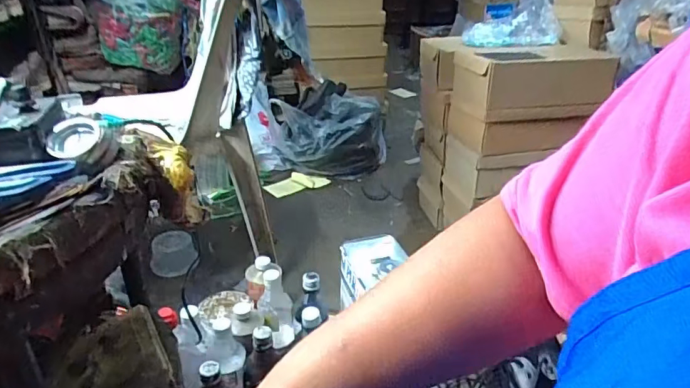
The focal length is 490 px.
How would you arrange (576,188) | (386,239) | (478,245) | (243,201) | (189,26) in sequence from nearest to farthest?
(576,188)
(478,245)
(386,239)
(243,201)
(189,26)

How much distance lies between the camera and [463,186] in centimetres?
117.6

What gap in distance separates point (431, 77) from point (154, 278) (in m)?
0.832

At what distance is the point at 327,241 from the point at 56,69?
40.30 inches

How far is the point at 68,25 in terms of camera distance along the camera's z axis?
1.569 meters

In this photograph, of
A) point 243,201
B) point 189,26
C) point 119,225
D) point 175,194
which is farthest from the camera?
point 189,26

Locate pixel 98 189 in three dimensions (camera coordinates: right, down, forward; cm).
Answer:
(-20.2, -0.3, 40.6)

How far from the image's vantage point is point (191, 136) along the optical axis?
89.9 centimetres

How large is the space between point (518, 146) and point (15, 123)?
0.937 metres

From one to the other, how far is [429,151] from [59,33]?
122.5 cm

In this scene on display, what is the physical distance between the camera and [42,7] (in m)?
1.526

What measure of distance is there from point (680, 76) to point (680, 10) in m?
0.901

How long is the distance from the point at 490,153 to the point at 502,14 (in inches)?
51.39

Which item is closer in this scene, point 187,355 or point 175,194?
point 175,194

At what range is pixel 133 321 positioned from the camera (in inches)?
22.82

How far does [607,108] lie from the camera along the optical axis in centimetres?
25.8

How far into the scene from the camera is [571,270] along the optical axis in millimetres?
268

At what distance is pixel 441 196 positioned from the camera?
1.306 metres

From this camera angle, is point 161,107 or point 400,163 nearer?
point 161,107

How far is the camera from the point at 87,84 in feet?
5.388

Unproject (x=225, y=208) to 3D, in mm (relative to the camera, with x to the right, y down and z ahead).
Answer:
(-351, 41, 1454)

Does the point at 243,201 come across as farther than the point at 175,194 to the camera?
Yes

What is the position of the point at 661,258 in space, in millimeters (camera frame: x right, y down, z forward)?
(111, 23, 174)
